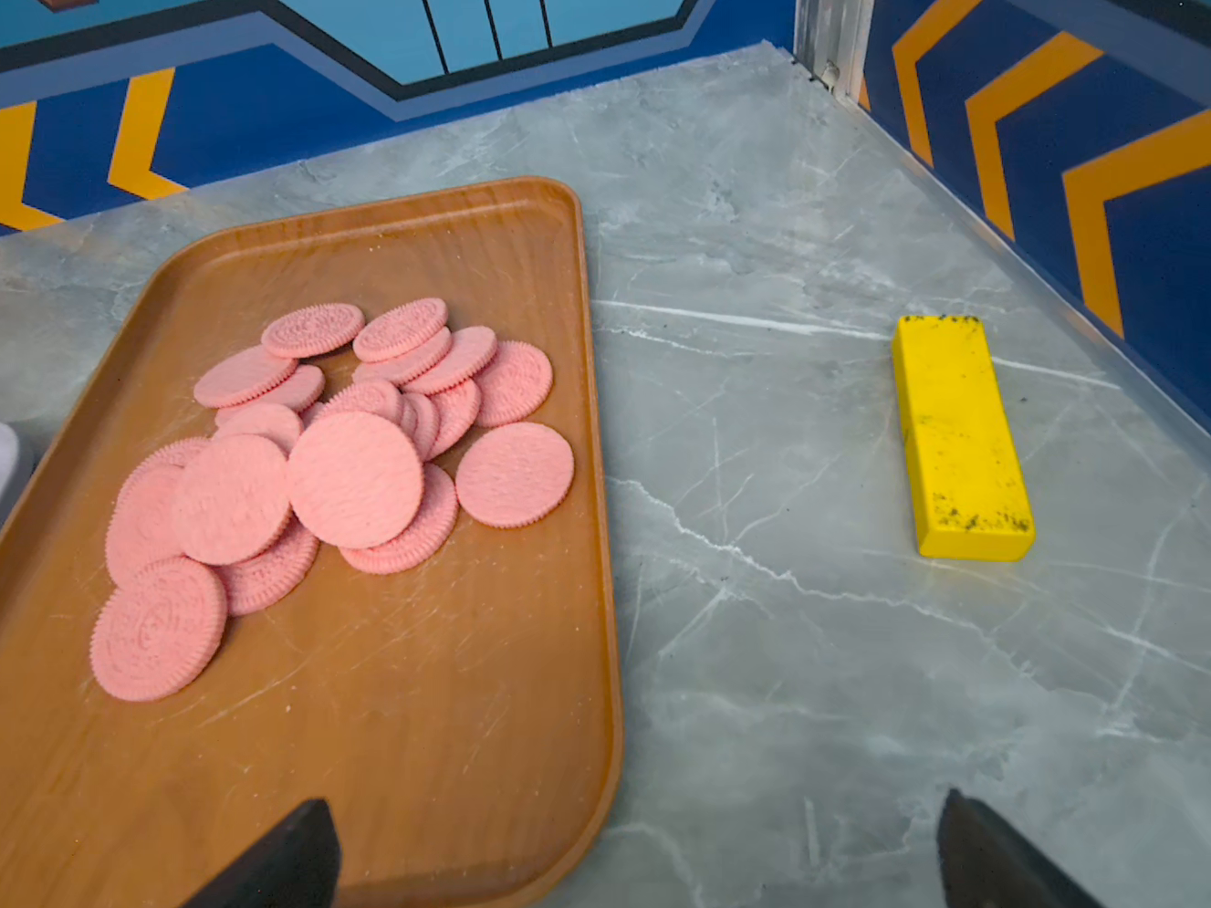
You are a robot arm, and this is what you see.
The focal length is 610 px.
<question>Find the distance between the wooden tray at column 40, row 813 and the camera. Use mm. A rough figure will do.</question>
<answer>178</answer>
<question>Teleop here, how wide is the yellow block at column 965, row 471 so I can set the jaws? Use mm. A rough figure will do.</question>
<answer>36</answer>
